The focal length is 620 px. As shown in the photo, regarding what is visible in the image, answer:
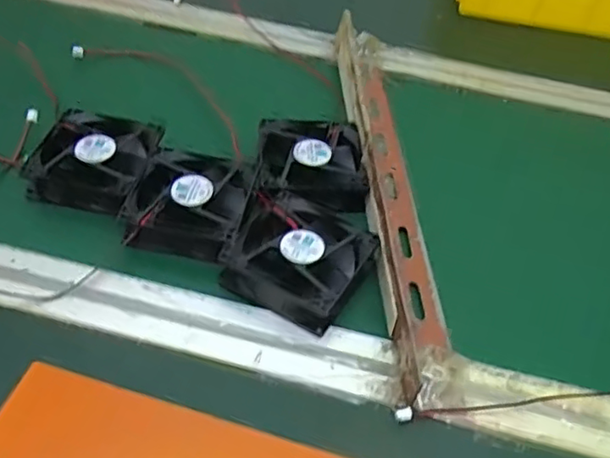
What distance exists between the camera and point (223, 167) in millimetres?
454

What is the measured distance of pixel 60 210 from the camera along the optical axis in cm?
43.9

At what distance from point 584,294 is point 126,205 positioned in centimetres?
38.6

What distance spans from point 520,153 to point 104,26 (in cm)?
41.5

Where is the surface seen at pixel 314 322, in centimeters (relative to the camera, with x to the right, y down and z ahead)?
(0.6, 5.7, 38.1)

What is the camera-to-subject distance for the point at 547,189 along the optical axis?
563mm

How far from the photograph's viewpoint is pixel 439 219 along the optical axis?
0.564 m

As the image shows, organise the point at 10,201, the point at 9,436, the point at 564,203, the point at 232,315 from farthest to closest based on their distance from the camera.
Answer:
the point at 564,203 → the point at 10,201 → the point at 232,315 → the point at 9,436

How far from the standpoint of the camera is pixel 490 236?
56.2 cm

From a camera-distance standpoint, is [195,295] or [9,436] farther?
[195,295]

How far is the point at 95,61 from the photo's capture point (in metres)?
0.567

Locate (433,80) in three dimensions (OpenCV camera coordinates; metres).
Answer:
(0.122, -0.141, 0.591)

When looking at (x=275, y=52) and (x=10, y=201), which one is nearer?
(x=10, y=201)

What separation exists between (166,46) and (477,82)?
30.3 cm

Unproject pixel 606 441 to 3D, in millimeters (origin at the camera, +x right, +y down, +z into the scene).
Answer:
(172, 121, 354)

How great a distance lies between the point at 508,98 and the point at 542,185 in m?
0.091

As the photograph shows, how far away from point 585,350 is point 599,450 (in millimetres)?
191

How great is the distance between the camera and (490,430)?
1.154 feet

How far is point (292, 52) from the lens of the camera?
0.598 metres

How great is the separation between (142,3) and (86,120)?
0.230 metres

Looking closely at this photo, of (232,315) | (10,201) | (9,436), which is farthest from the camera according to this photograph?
(10,201)

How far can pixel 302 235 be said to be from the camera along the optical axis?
16.11 inches
